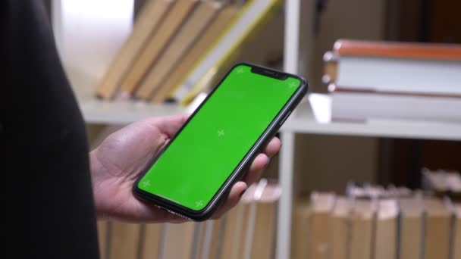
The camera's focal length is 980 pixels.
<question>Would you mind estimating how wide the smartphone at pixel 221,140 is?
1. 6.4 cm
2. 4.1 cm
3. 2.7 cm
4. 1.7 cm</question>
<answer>1</answer>
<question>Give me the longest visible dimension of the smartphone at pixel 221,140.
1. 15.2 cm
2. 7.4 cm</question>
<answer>1</answer>
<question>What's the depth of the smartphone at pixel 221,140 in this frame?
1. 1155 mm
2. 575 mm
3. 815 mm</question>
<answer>3</answer>
